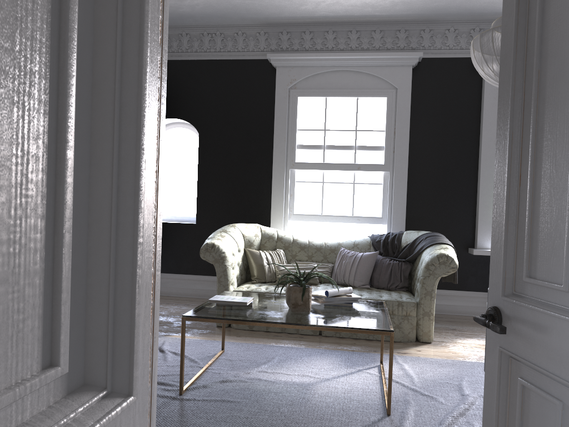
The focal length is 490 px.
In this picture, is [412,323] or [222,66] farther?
[222,66]

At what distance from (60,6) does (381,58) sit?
21.3 ft

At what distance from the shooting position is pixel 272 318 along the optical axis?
11.3 feet

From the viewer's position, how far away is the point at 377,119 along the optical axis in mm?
6710

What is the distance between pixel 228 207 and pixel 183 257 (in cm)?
101

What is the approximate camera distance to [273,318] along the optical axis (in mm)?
3421

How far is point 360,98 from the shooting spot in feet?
22.1

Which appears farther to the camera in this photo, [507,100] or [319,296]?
[319,296]

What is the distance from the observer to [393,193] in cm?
664

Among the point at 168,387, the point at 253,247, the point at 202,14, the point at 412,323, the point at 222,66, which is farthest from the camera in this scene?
the point at 222,66

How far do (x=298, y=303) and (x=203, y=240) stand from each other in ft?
12.4

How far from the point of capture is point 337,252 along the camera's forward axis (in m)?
6.23

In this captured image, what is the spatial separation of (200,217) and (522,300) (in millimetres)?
6033

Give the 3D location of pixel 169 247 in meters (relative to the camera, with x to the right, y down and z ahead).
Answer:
(-1.70, 0.36, 7.27)

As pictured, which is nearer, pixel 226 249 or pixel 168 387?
pixel 168 387

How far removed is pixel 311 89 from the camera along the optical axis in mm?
6807

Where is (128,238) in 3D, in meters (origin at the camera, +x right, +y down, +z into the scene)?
(-0.21, 0.02, 0.67)

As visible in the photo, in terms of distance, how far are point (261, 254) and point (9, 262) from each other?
5.50m

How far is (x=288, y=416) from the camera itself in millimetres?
3154

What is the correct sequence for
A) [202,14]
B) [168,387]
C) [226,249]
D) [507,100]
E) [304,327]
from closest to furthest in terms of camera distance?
[507,100] → [304,327] → [168,387] → [226,249] → [202,14]

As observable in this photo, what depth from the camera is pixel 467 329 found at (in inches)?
229

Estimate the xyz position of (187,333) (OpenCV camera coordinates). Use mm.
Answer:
(-1015, 1151, 5160)

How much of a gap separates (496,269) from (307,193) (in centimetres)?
533
